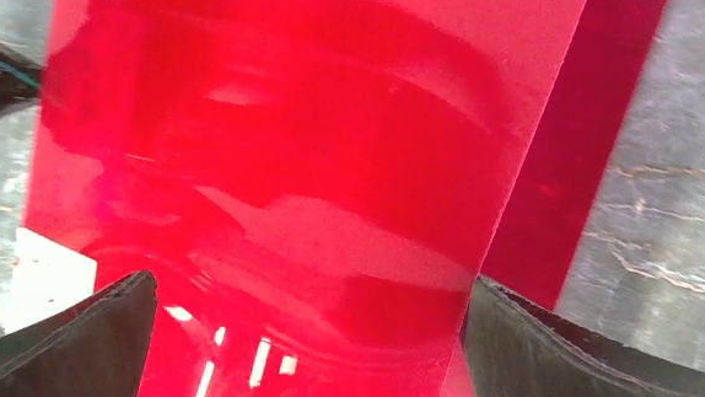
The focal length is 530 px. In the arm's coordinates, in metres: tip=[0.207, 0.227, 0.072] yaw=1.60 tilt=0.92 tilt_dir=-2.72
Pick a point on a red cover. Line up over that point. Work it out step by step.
Red cover: pixel (303, 92)
Going straight down, the gripper lands at: (369, 259)
Error right in the picture ≈ -0.027 m
Error up in the picture ≈ 0.063 m
Picture right, in the arm's axes = (cos(yaw), sin(yaw)) = (cos(1.60), sin(1.60)) = (-0.029, 1.000)
Picture up, in the arm's axes = (-sin(yaw), cos(yaw)) = (-1.000, -0.029)
Move = error right × picture right + error up × picture up = -0.027 × (-0.029, 1.000) + 0.063 × (-1.000, -0.029) = (-0.062, -0.029) m
New position = tip + move = (0.207, 0.227) + (-0.062, -0.029) = (0.145, 0.198) m
Length of the move = √((-0.062)² + (-0.029)²) = 0.068 m
Lined up to begin with (within 0.02 m)? 0.068 ≥ 0.02, so no
